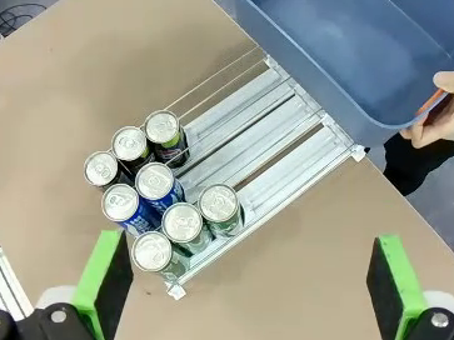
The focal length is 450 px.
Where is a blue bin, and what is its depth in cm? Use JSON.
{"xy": [360, 25], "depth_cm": 59.2}
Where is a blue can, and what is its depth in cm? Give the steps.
Position in the image: (158, 185)
Opposite edges: (145, 167), (170, 205)
Span in the image = sqrt((170 - 145)**2 + (205 - 167)**2) = 45 px
Actual span ~ 6.2 cm
Depth = focal length * actual span / span in the image = 450 * 6.2 / 45 = 62.0 cm
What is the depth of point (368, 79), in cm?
56.7
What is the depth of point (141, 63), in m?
0.835
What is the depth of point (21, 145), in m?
0.777
